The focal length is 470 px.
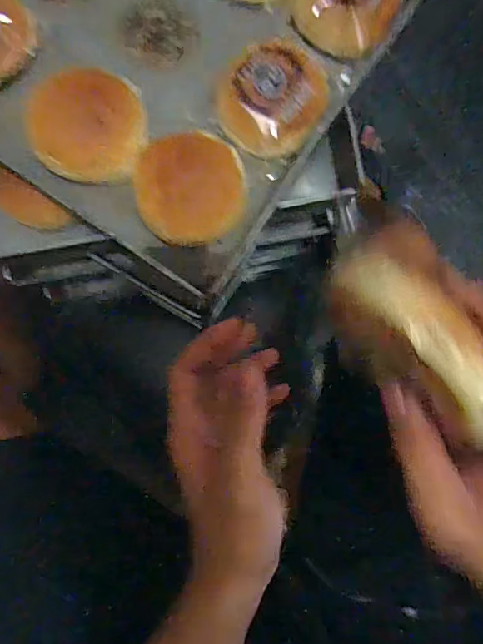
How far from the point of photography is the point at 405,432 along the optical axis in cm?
23.9

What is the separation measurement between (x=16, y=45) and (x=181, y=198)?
222mm

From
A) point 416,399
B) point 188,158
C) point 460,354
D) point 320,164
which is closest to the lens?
point 460,354

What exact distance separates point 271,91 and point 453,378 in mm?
341

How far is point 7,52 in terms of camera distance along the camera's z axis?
0.451 m

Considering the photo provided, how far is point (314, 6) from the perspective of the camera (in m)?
0.457

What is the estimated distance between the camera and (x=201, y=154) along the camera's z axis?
1.424ft

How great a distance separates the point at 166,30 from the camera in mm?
480

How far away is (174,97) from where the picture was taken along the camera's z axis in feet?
1.523

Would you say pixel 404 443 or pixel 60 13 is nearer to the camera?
pixel 404 443

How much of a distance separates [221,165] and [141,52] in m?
0.154

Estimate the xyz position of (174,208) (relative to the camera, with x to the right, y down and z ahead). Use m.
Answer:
(-0.063, -0.107, 0.440)

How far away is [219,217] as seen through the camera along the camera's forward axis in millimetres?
454

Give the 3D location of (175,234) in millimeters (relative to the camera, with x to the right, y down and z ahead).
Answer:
(-63, -84, 445)

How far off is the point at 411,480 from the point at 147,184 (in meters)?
0.331

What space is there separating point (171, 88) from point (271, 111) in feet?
0.348

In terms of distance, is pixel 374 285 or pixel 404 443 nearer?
pixel 374 285

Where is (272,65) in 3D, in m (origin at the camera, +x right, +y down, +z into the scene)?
(0.029, -0.235, 0.428)

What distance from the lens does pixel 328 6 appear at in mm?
453

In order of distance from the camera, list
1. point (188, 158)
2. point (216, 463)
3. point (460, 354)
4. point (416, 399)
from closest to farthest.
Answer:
1. point (460, 354)
2. point (416, 399)
3. point (216, 463)
4. point (188, 158)

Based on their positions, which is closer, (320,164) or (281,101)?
(281,101)

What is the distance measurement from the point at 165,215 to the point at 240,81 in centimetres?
14.3

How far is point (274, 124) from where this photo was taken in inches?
17.48
